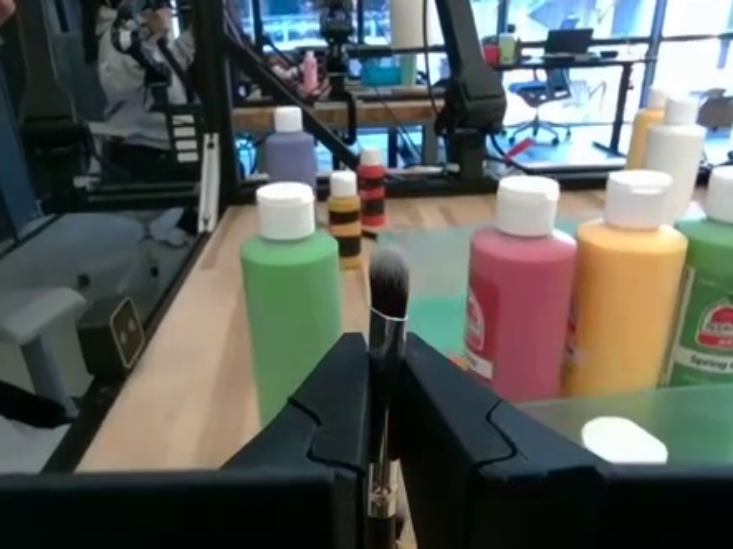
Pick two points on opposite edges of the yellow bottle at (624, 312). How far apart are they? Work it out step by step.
Actual span ≈ 11.1 cm
Opposite edges: (616, 394), (639, 170)
Apparent span = √((639 − 616)² + (394 − 170)²) = 225 px
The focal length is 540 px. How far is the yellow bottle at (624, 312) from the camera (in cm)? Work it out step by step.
Depth = focal length × actual span ÷ apparent span = 540 × 11.1 ÷ 225 = 26.6 cm
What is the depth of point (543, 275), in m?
0.24
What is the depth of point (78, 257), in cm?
285.5
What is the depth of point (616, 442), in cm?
18.5
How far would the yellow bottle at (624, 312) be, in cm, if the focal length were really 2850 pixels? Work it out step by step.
Depth = focal length × actual span ÷ apparent span = 2850 × 11.1 ÷ 225 = 140.6 cm
